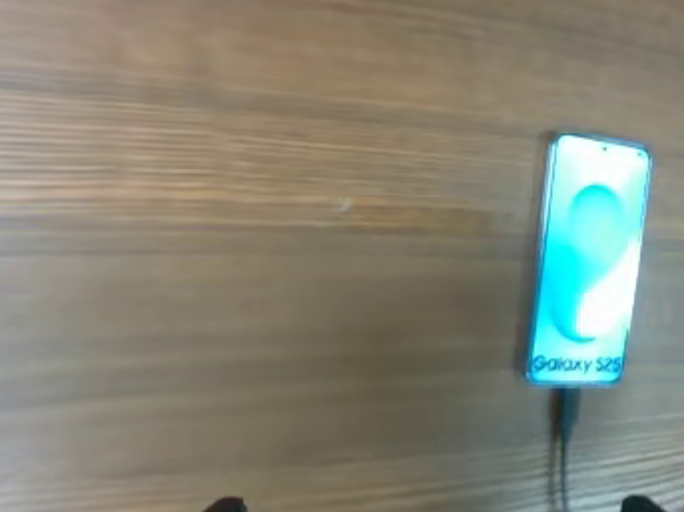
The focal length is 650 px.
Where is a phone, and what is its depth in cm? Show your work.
Location: (599, 168)
Edges: (576, 384), (602, 138)
Size in pixels = √((602 - 576)² + (384 - 138)²) = 247 px
True size ≈ 14.5 cm
Distance = focal length · true size / size in pixels = 650 · 14.5 / 247 = 38.2 cm
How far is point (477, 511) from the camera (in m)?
0.38
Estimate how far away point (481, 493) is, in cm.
37.9
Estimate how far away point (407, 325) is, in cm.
34.6
